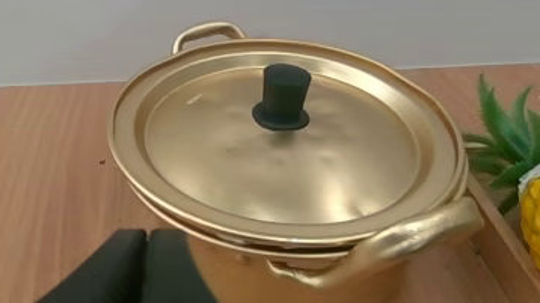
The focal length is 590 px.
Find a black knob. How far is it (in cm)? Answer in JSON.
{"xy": [285, 95], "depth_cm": 27.2}
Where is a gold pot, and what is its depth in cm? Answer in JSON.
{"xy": [278, 299], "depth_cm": 25.2}
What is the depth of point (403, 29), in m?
0.490
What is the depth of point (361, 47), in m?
0.496
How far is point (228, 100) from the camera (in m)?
0.309
